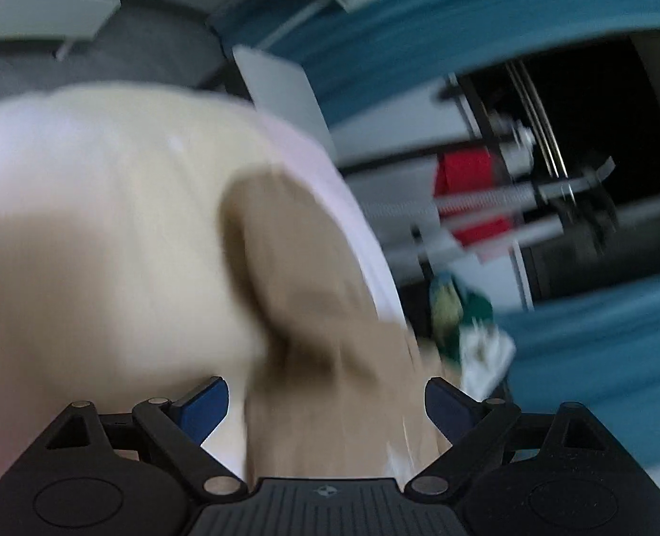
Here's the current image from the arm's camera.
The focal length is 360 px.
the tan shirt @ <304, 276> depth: 19.5 centimetres.
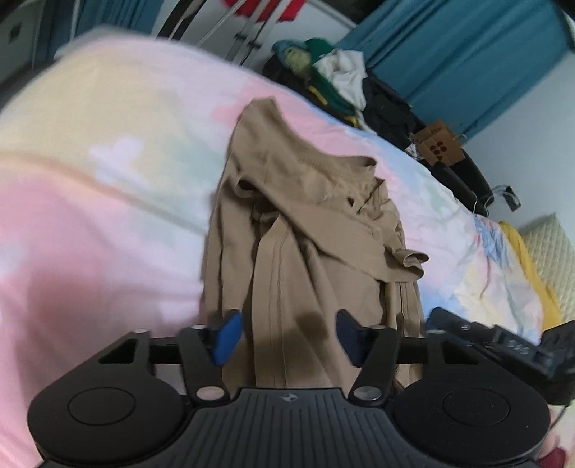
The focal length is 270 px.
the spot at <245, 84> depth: 36.5 centimetres.
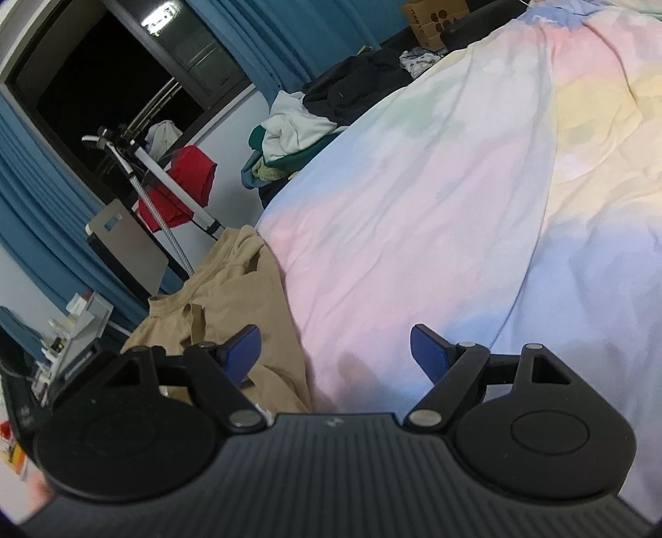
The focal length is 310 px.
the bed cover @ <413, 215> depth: 28.4 centimetres.
